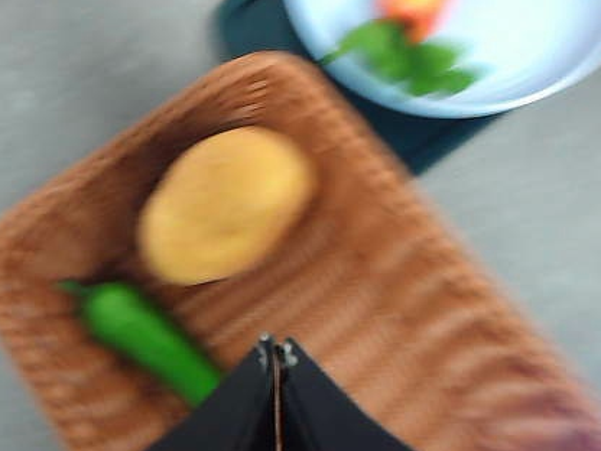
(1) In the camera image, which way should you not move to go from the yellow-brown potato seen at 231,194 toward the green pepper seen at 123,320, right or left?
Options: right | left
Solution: right
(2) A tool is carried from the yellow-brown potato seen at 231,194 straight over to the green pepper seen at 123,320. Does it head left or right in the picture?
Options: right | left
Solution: left
